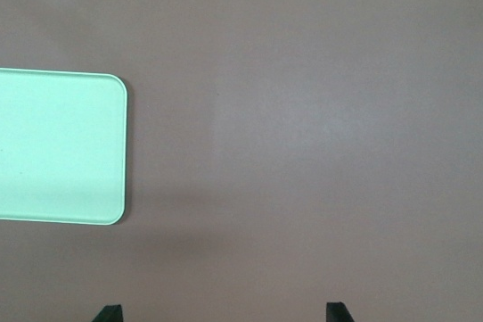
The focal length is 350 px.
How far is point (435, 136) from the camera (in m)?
0.61
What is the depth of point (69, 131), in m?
0.61
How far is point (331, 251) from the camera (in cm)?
63.1
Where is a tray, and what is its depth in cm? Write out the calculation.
Position in the image: (43, 132)
Endpoints: (38, 220), (45, 71)
Span in pixels = √((45 − 38)² + (220 − 71)²) = 149 px
Physical span ≈ 26.6 cm
Depth = focal length × physical span ÷ span in pixels = 350 × 26.6 ÷ 149 = 62.5 cm
